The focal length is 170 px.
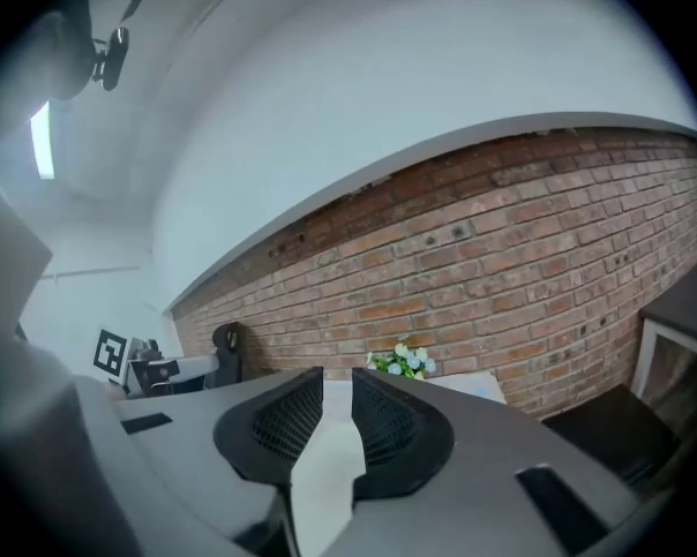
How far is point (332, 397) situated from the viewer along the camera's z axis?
57.7 cm

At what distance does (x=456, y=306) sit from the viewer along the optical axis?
482 mm

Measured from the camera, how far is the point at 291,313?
2.447ft

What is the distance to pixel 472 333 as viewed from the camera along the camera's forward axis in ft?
1.52

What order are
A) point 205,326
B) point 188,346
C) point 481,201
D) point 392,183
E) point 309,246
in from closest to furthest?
point 481,201, point 392,183, point 309,246, point 205,326, point 188,346

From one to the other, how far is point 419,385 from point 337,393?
0.65 metres

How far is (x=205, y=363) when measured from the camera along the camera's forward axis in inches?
7.45

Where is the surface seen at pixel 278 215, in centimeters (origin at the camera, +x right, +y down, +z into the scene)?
(-23.5, -21.7, 54.8)

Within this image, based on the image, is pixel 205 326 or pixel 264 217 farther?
pixel 205 326

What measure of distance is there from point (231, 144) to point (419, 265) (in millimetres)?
1032

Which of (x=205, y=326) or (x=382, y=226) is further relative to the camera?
(x=205, y=326)

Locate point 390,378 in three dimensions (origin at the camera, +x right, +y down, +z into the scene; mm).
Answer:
(24, 57, 90)

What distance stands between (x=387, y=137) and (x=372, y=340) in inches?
24.90

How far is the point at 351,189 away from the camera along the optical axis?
1.717 feet

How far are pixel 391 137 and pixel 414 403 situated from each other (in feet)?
1.75

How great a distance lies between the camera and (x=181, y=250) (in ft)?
3.22

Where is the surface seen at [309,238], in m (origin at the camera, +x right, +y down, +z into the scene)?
(-0.153, -0.161, 0.673)

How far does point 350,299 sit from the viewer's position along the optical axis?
2.048ft

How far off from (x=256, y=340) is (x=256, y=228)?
24.87 inches

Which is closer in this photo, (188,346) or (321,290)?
(321,290)

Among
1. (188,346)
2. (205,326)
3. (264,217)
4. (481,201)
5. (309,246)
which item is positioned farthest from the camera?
(188,346)

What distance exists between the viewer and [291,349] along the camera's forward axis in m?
0.77

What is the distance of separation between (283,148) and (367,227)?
1.384ft
